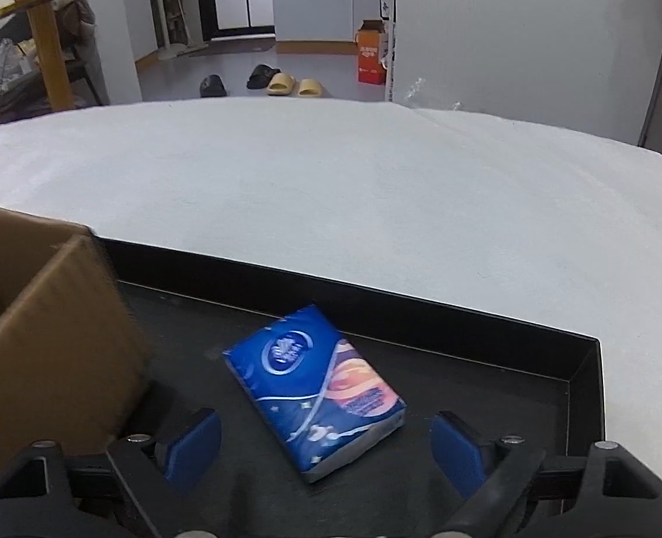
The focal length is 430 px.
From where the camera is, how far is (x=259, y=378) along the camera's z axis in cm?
19.4

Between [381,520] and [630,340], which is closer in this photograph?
[381,520]

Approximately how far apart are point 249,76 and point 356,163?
72.51 inches

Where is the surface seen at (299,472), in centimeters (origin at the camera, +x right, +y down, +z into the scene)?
(-1.4, 9.1, 17.9)

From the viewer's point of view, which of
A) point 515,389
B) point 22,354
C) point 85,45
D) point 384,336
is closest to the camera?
point 22,354

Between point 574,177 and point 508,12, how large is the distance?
1112mm

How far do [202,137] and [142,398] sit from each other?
352 mm

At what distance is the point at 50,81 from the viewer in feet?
3.23

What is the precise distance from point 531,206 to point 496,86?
119.3 centimetres

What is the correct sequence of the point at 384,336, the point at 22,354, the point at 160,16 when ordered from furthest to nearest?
the point at 160,16 → the point at 384,336 → the point at 22,354

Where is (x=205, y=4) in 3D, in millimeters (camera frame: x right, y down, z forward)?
(-928, -2039, 2768)

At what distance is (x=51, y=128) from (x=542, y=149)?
0.72 metres

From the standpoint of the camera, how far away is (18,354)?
0.12 metres

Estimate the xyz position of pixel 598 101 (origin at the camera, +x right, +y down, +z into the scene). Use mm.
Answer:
(935, -616, 1240)

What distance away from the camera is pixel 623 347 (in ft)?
0.76

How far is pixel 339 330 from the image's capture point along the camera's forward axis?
240 mm

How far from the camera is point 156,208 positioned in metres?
0.37

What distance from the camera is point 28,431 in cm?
12.4

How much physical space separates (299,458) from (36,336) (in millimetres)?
116

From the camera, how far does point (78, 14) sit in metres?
1.20

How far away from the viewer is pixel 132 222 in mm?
352

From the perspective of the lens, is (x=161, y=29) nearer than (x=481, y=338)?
No

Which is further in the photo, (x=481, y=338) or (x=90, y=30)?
(x=90, y=30)
